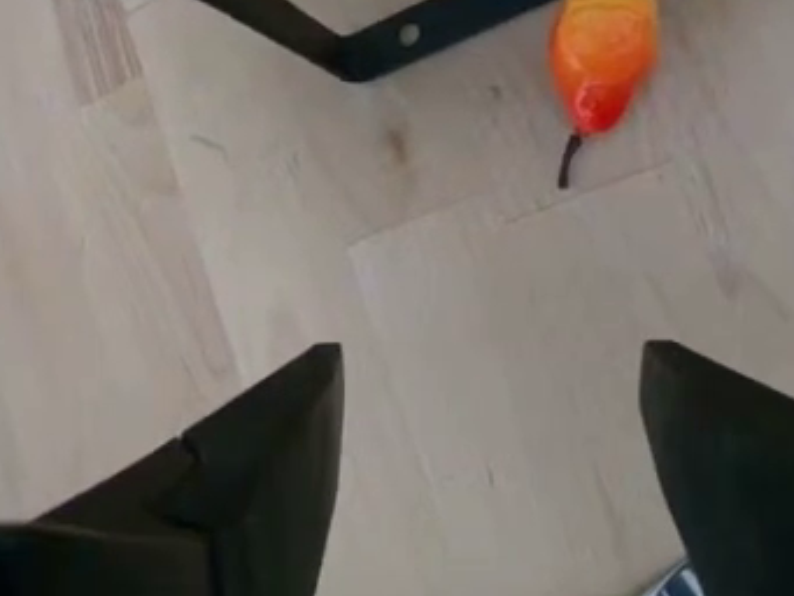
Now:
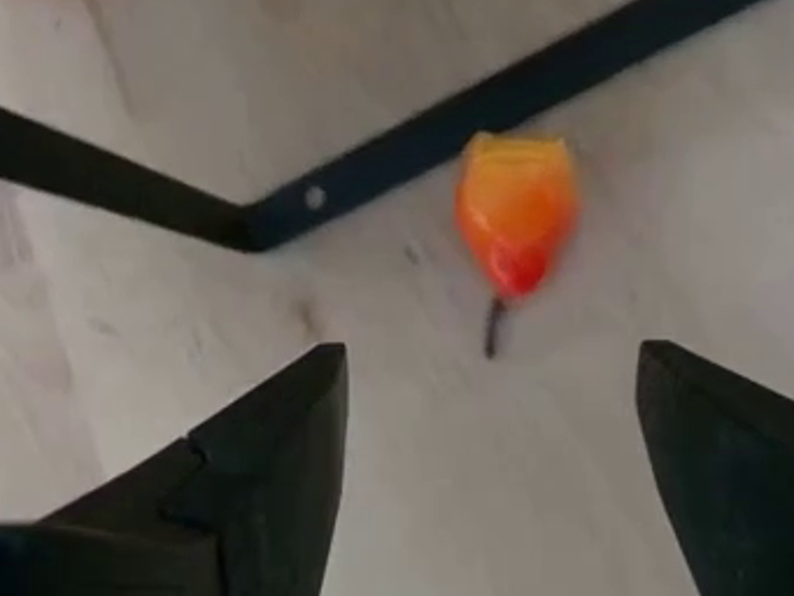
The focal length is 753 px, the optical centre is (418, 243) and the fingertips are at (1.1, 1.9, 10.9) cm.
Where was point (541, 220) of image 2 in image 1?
[626, 63]
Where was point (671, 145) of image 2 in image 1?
[753, 1]
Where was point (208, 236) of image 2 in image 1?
[318, 61]
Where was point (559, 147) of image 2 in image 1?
out of view
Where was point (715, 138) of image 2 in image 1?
out of view
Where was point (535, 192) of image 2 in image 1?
[623, 37]
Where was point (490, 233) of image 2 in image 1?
[578, 74]
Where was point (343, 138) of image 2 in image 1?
out of view
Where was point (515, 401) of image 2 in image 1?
[584, 229]
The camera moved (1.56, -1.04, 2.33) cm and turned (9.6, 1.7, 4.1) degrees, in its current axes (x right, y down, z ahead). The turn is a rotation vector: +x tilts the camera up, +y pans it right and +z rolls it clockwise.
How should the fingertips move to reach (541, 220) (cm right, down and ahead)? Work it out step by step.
Match in image 1: (626, 63)
Lens distortion: small
Corrected for the turn = (626, 63) rotated by (-9.6, -1.7, -4.1) degrees = (588, 180)
Disparity in x = 588 − 541 = 47 px
Pixels from centre = 588 − 418 = 170 px
Depth = (focal length × move right − pixels from centre × move ahead) ÷ disparity = (753 × 1.56 − 170 × 2.33) ÷ 47 = (1174.68 − 396.1) ÷ 47 = 778.58 ÷ 47 = 16.6 cm
Right of the camera = (x − centre x) × depth ÷ focal length = (541 − 418) × 16.6 ÷ 753 = 2.7 cm
Down from the camera = (y − centre y) × depth ÷ focal length = (220 − 243) × 16.6 ÷ 753 = -0.5 cm
Offset = (right, down, depth) − fingertips = (2.7, -0.5, 16.6) − (1.1, 1.9, 10.9) = (1.6, -2.4, 5.7) cm
Is that point where the fingertips would close? no
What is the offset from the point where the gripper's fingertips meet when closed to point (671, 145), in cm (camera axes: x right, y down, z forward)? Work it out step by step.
Match in image 1: (753, 1)
Lens distortion: small
Corrected for the turn = (753, 1) rotated by (-9.6, -1.7, -4.1) degrees = (701, 115)
Disparity in x = 701 − 671 = 30 px
Pixels from centre = 701 − 418 = 283 px
Depth = (focal length × move right − pixels from centre × move ahead) ÷ disparity = (753 × 1.56 − 283 × 2.33) ÷ 30 = (1174.68 − 659.39) ÷ 30 = 515.29 ÷ 30 = 17.2 cm
Right of the camera = (x − centre x) × depth ÷ focal length = (671 − 418) × 17.2 ÷ 753 = 5.8 cm
Down from the camera = (y − centre y) × depth ÷ focal length = (145 − 243) × 17.2 ÷ 753 = -2.2 cm
Offset = (right, down, depth) − fingertips = (5.8, -2.2, 17.2) − (1.1, 1.9, 10.9) = (4.7, -4.1, 6.3) cm
Is that point where the fingertips would close? no
